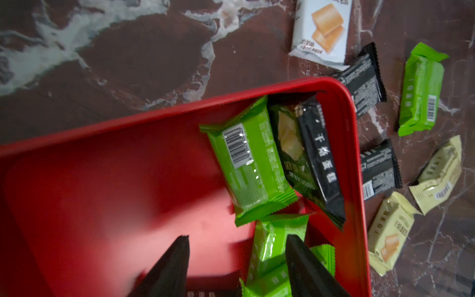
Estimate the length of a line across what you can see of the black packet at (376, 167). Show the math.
Real span ≈ 4.4 cm
Edge pixels: (371, 149), (384, 191)
Apparent span = √((384 − 371)² + (191 − 149)²) = 44 px
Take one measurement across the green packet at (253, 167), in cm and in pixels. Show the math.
Real span ≈ 7.3 cm
Edge pixels: (234, 116), (271, 213)
Apparent span = √((271 − 234)² + (213 − 116)²) = 104 px
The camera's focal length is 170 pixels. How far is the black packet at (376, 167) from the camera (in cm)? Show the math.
Distance from the camera = focal length × real span / apparent span = 170 × 4.4 / 44 = 17.0 cm
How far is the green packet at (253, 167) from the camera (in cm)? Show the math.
Distance from the camera = focal length × real span / apparent span = 170 × 7.3 / 104 = 11.9 cm
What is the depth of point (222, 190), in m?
0.129
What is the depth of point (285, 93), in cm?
10.5
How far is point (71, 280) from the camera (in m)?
0.103
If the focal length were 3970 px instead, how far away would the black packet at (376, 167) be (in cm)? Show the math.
Distance from the camera = focal length × real span / apparent span = 3970 × 4.4 / 44 = 397.0 cm
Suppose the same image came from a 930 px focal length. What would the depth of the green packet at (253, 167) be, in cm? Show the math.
Distance from the camera = focal length × real span / apparent span = 930 × 7.3 / 104 = 65.3 cm
